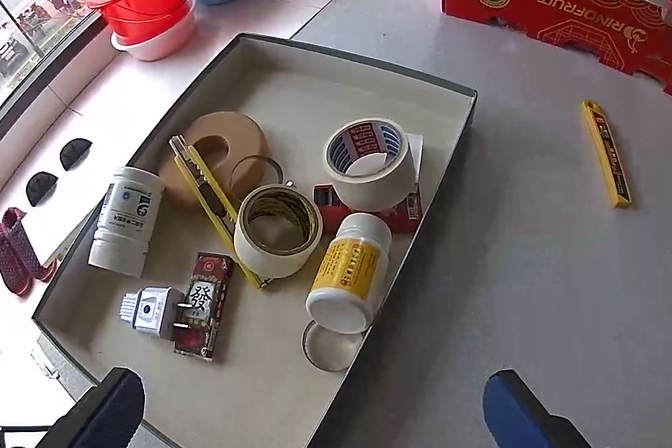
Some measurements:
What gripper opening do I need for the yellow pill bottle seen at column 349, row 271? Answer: 3.3 centimetres
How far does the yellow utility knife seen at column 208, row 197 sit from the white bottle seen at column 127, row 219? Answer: 5.5 centimetres
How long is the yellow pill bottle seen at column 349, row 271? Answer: 6.7 centimetres
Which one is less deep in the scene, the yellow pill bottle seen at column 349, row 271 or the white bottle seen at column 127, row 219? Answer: the yellow pill bottle
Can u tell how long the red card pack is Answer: 6.6 centimetres
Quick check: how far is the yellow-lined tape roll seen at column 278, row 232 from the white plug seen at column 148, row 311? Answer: 9.8 centimetres
